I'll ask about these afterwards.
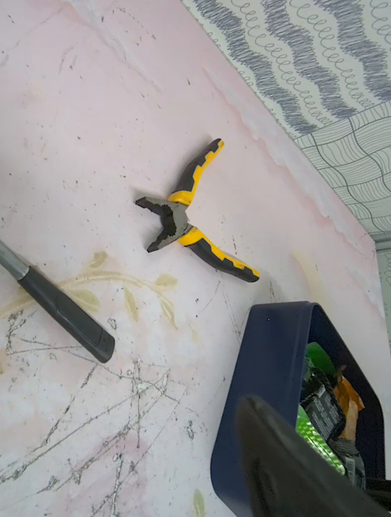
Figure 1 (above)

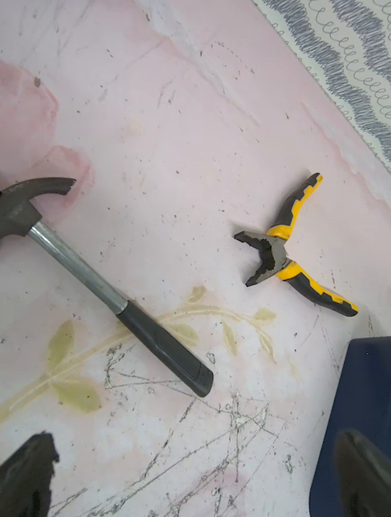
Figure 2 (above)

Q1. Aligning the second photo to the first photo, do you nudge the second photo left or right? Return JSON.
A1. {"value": "left"}

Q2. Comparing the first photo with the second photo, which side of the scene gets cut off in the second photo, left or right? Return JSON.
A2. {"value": "right"}

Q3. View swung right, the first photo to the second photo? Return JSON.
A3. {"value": "no"}

